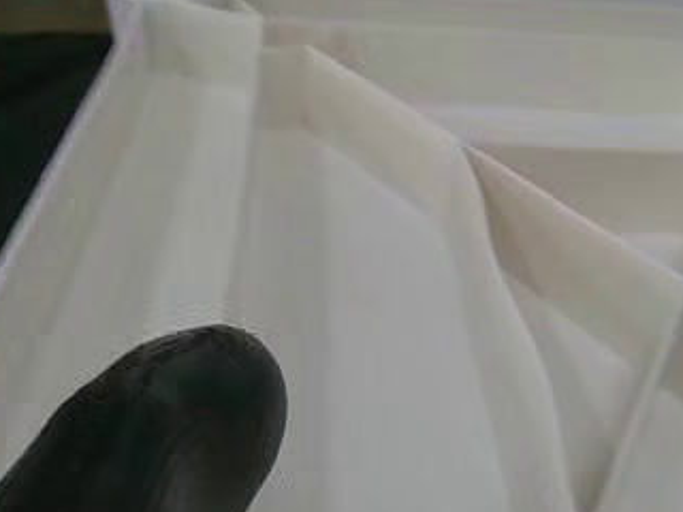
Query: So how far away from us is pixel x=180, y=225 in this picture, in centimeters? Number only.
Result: 25.4
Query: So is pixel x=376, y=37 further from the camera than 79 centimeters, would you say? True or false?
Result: False.
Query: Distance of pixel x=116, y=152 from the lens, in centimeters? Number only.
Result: 28.3
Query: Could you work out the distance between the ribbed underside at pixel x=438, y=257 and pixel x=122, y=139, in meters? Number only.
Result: 0.111
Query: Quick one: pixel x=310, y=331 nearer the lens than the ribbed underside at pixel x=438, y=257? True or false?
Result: True.
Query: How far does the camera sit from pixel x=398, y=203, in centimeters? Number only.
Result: 28.6
